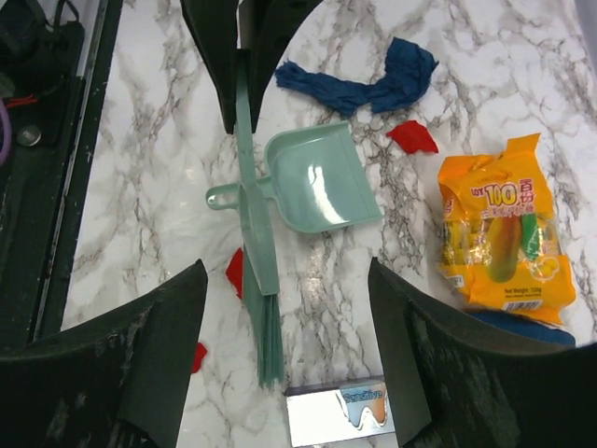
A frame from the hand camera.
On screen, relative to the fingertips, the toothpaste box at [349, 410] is lower.
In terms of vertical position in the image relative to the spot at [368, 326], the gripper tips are further up.
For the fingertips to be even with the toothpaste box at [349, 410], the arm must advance 1.3 cm.
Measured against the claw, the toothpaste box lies right.
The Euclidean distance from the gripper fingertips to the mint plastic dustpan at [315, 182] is 33.4 cm.
